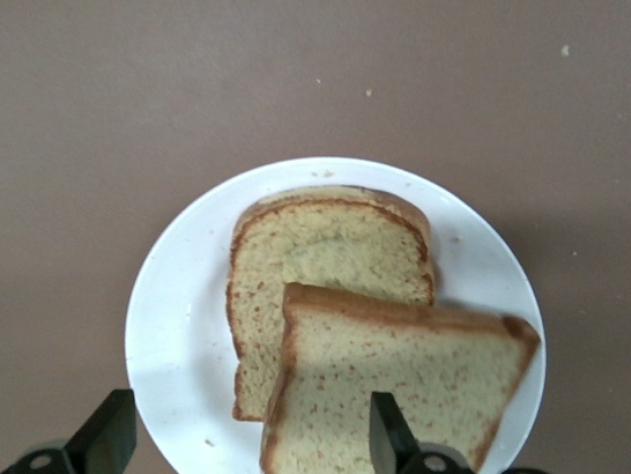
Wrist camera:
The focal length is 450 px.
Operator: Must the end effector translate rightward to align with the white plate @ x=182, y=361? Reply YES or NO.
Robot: NO.
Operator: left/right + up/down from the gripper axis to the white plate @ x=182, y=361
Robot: Left by 4.9 cm, down by 2.0 cm.
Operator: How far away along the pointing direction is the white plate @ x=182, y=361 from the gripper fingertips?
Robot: 9.8 cm.
